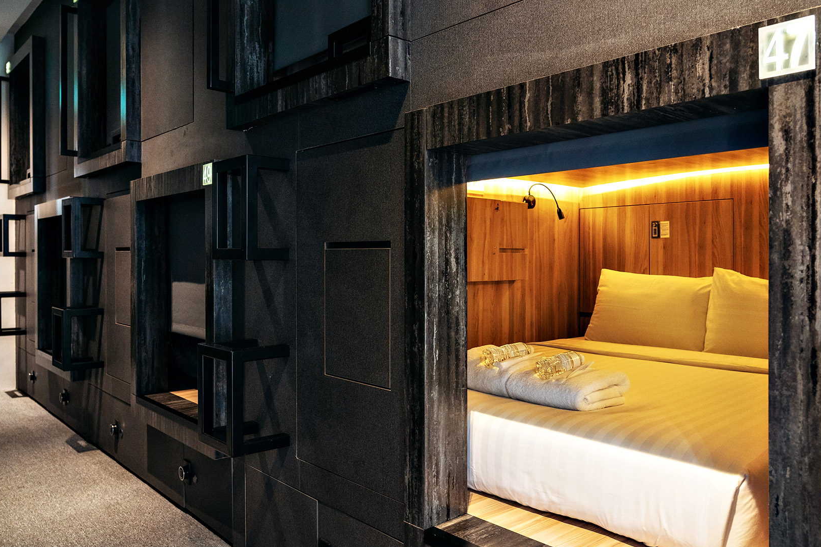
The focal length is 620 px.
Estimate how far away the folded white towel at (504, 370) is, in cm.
243.0
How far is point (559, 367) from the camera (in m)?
2.348
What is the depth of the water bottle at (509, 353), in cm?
266.8
